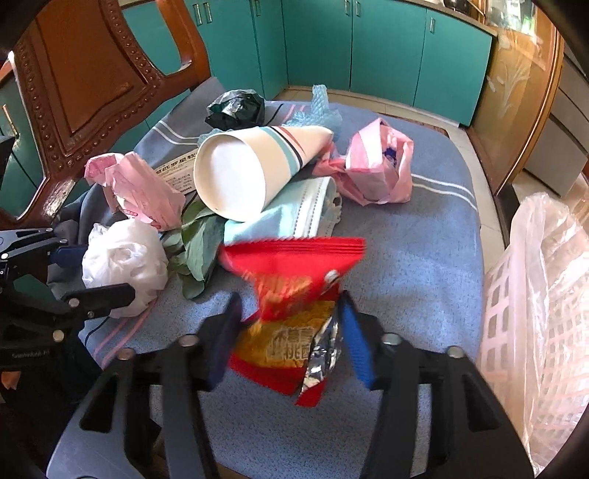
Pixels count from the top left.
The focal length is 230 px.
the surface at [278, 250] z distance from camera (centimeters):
10.1
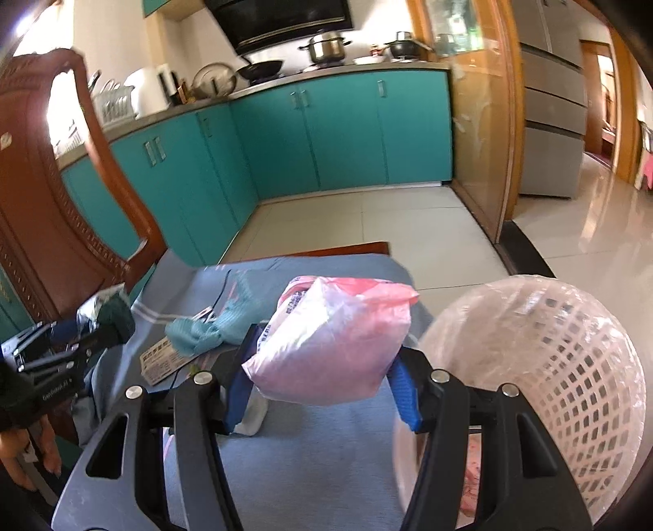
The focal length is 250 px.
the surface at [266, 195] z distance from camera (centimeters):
159.0
